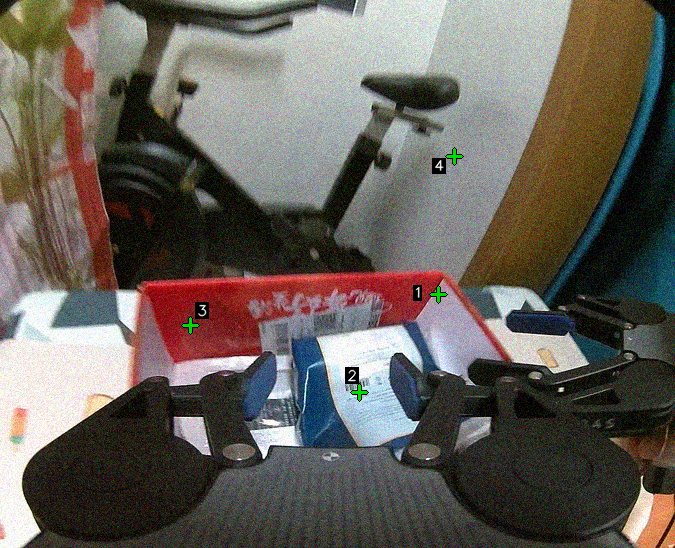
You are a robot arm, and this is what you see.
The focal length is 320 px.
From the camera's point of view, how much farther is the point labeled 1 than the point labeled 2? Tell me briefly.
Depth difference is 6.8 centimetres.
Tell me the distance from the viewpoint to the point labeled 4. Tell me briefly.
Depth: 78.2 centimetres.
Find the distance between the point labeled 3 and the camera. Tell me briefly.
It's 25.7 centimetres away.
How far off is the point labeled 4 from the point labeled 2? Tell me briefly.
About 75.3 centimetres.
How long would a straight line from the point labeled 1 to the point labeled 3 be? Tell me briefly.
They're about 25.7 centimetres apart.
